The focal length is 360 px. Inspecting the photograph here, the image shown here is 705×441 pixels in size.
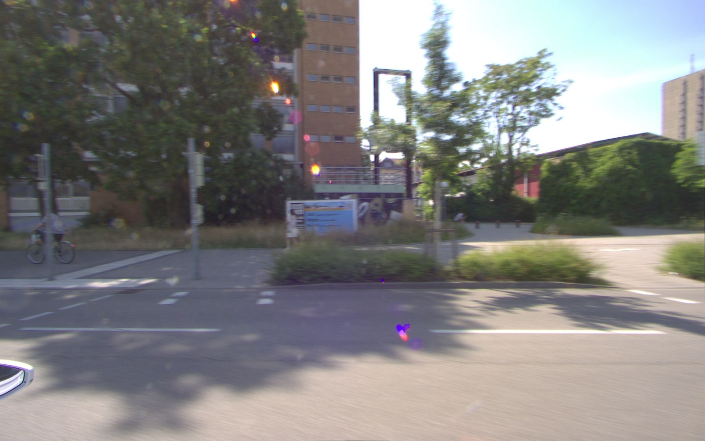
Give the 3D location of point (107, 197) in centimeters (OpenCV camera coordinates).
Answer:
(-2007, -231, 2945)

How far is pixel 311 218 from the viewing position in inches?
699

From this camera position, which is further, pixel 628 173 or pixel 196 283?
pixel 628 173

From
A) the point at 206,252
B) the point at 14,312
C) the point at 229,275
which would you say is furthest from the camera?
the point at 206,252

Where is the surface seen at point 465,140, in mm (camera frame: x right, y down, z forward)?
(2436, -1792, 7810)

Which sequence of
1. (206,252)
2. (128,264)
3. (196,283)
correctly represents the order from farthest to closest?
(206,252) → (128,264) → (196,283)

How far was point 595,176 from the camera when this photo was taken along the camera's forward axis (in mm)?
27692

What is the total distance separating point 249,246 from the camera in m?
15.4

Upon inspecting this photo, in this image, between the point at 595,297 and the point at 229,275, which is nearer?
the point at 595,297

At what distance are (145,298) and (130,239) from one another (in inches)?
428

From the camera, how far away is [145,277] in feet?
31.9

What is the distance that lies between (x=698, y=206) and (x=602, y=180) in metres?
7.16

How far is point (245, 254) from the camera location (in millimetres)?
13229

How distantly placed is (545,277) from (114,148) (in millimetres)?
17110

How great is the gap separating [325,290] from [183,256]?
25.0ft

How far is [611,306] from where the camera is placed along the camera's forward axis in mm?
6300

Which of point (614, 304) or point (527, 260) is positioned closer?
point (614, 304)

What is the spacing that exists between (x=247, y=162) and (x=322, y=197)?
14.2 feet

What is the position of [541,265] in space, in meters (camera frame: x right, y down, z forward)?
(4.32, 0.85, 8.24)

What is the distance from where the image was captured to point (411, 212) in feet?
64.5

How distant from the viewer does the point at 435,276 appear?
8707 mm

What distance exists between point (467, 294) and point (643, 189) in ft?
81.0

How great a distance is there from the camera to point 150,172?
16.2 meters
